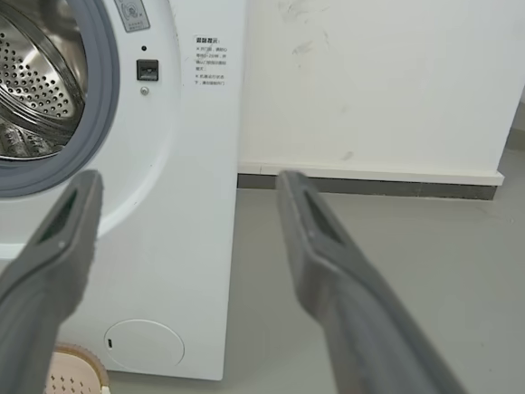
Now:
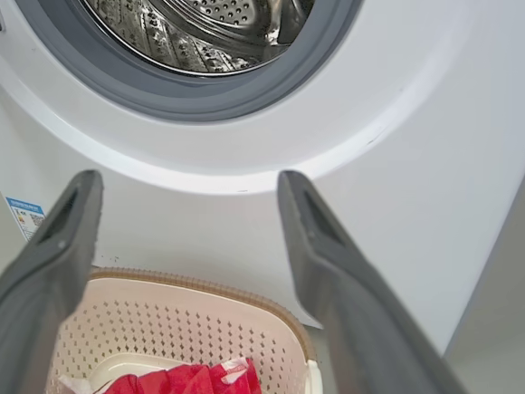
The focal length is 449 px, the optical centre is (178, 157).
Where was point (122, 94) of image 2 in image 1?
out of view
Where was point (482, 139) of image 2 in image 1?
[203, 197]
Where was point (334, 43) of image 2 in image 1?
[102, 134]
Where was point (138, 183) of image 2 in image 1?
out of view
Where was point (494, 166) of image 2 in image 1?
[215, 215]
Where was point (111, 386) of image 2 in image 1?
out of view
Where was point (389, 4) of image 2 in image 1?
[133, 109]
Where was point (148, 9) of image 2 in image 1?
out of view
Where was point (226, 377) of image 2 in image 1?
out of view
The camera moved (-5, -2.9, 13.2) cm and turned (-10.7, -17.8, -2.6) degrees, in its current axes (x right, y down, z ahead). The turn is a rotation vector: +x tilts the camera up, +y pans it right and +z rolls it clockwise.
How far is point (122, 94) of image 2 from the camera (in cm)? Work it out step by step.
Match in image 1: out of view, so can't triangulate
Depth ≈ 47.9 cm
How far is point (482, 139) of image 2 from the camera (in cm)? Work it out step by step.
Match in image 1: (203, 197)
Lens distortion: too large to triangulate
Depth ≈ 33.3 cm
